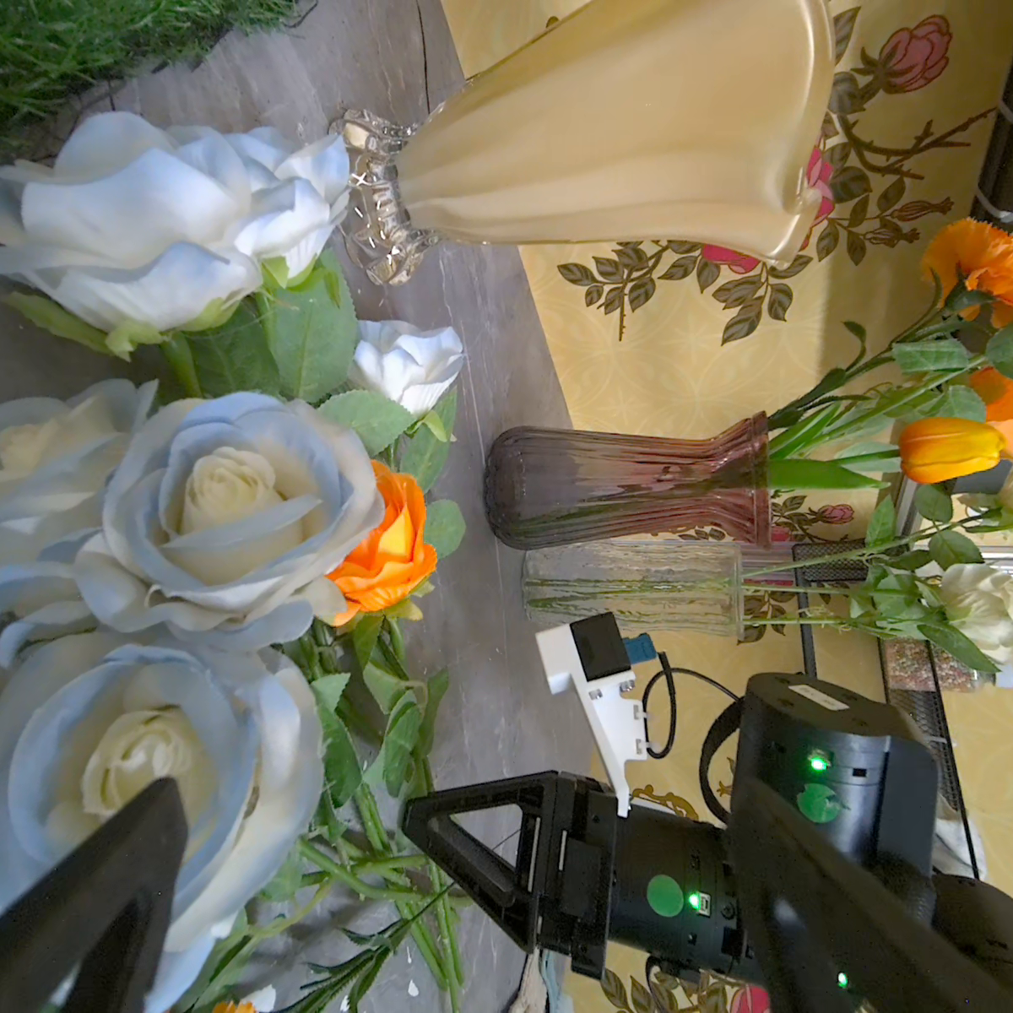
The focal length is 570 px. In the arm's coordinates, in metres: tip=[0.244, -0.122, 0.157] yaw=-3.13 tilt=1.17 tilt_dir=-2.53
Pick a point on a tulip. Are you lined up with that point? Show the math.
Tulip: pixel (947, 448)
Where the gripper would land if lowered straight down: (150, 737)
Error right in the picture ≈ 0.318 m
Error up in the picture ≈ 0.087 m
Picture right, in the arm's axes = (cos(yaw), sin(yaw)) = (cos(-3.13), sin(-3.13)) = (-1.000, -0.012)
Picture up, in the arm's axes = (-sin(yaw), cos(yaw)) = (0.012, -1.000)
Move = error right × picture right + error up × picture up = 0.318 × (-1.000, -0.012) + 0.087 × (0.012, -1.000) = (-0.317, -0.091) m
New position = tip + move = (0.244, -0.122) + (-0.317, -0.091) = (-0.073, -0.213) m
Distance to move = √((-0.317)² + (-0.091)²) = 0.330 m
Lined up (within 0.02 m)? 0.330 ≥ 0.02, so no
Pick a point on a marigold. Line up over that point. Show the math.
Marigold: pixel (998, 262)
Where the gripper would land if lowered straight down: (150, 737)
Error right in the picture ≈ 0.306 m
Error up in the picture ≈ 0.178 m
Picture right, in the arm's axes = (cos(yaw), sin(yaw)) = (cos(-3.13), sin(-3.13)) = (-1.000, -0.012)
Picture up, in the arm's axes = (-sin(yaw), cos(yaw)) = (0.012, -1.000)
Move = error right × picture right + error up × picture up = 0.306 × (-1.000, -0.012) + 0.178 × (0.012, -1.000) = (-0.304, -0.182) m
New position = tip + move = (0.244, -0.122) + (-0.304, -0.182) = (-0.060, -0.304) m
Distance to move = √((-0.304)² + (-0.182)²) = 0.354 m
Lined up before moving (within 0.02 m)? 0.354 ≥ 0.02, so no
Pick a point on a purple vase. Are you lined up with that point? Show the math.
Purple vase: pixel (571, 487)
Where the gripper would land if lowered straight down: (150, 737)
Error right in the picture ≈ 0.369 m
Error up in the picture ≈ 0.081 m
Picture right, in the arm's axes = (cos(yaw), sin(yaw)) = (cos(-3.13), sin(-3.13)) = (-1.000, -0.012)
Picture up, in the arm's axes = (-sin(yaw), cos(yaw)) = (0.012, -1.000)
Move = error right × picture right + error up × picture up = 0.369 × (-1.000, -0.012) + 0.081 × (0.012, -1.000) = (-0.368, -0.085) m
New position = tip + move = (0.244, -0.122) + (-0.368, -0.085) = (-0.124, -0.207) m
Distance to move = √((-0.368)² + (-0.085)²) = 0.378 m
Lined up (within 0.02 m)? 0.378 ≥ 0.02, so no
